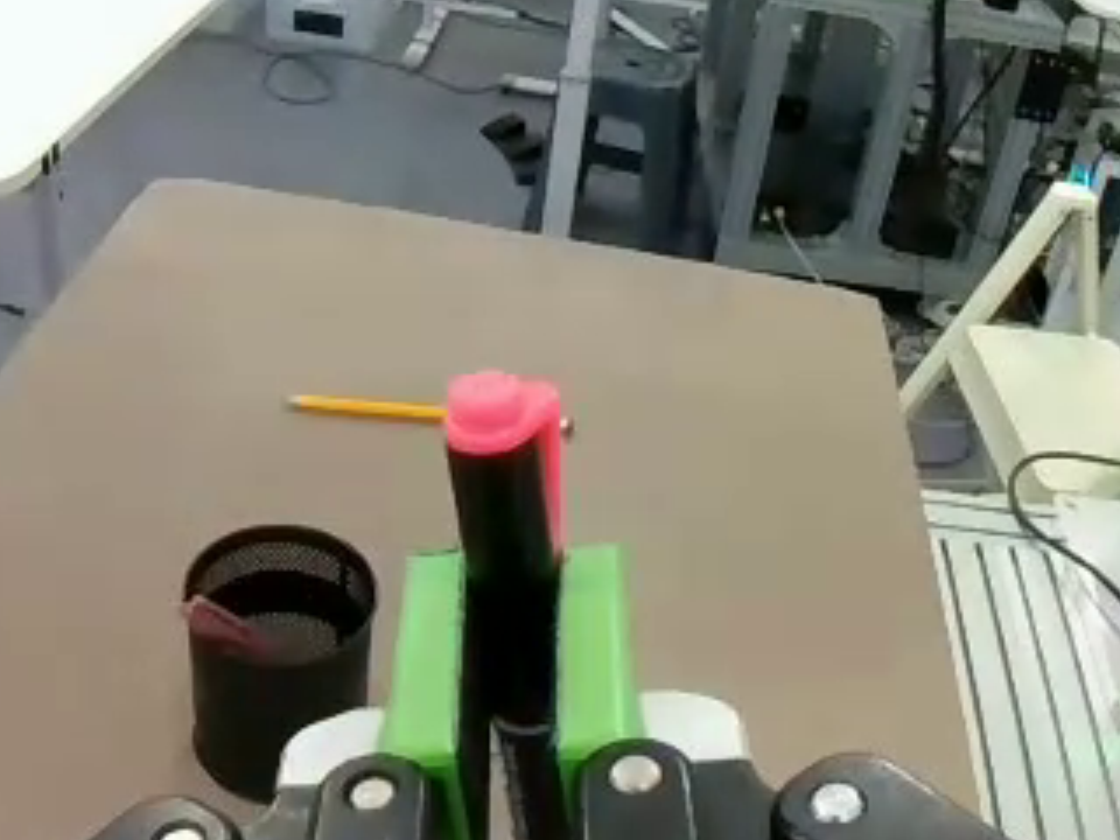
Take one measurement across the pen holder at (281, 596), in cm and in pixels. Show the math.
Actual span: about 7.2 cm
Edges: (194, 663), (365, 663)
Span in the image = 365 - 194 = 171 px
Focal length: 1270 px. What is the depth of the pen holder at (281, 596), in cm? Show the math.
Depth = focal length * actual span / span in the image = 1270 * 7.2 / 171 = 53.5 cm
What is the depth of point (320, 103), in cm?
346.4
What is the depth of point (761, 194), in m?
2.749
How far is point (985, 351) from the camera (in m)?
1.349
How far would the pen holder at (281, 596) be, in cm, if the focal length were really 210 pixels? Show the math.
Depth = focal length * actual span / span in the image = 210 * 7.2 / 171 = 8.8 cm
